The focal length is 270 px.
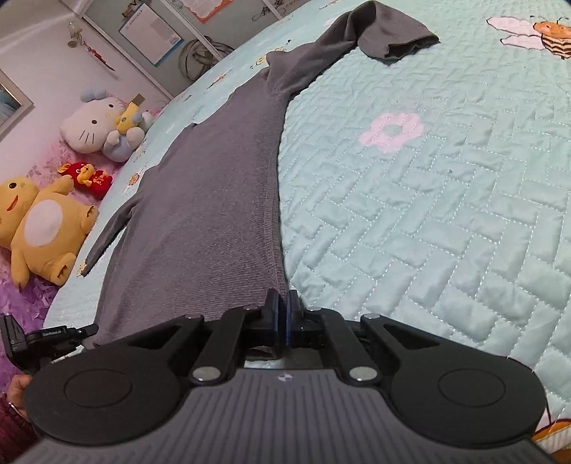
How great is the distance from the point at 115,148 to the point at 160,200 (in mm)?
1279

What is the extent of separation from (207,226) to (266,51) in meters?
0.710

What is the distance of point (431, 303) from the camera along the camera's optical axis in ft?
0.358

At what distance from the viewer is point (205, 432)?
3.8 cm

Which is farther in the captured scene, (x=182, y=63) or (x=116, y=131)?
(x=182, y=63)

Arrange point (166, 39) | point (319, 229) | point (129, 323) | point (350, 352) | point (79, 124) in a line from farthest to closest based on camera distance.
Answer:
point (166, 39)
point (79, 124)
point (129, 323)
point (319, 229)
point (350, 352)

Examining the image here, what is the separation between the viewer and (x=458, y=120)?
0.147 metres

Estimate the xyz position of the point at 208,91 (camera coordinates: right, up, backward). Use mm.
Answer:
(-280, 505, -822)

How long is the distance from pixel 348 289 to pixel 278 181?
0.129m

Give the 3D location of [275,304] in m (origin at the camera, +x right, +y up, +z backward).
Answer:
(-0.005, -0.031, -0.113)

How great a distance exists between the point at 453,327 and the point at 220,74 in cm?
112.7

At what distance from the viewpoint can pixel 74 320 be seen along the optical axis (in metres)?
0.495

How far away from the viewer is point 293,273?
17.0cm

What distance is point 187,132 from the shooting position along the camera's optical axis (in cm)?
55.8

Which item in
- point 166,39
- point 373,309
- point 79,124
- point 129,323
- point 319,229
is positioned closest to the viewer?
point 373,309

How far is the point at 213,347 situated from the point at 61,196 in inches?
53.31

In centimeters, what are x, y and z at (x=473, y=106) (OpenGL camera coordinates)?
(13.6, 9.3, -14.2)

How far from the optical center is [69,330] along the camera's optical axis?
0.982 feet

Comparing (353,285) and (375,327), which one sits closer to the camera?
(375,327)

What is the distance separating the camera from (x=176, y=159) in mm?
502

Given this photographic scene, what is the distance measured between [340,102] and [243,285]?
0.206 metres

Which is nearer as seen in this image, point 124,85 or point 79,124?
point 79,124

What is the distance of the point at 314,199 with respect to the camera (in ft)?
0.637
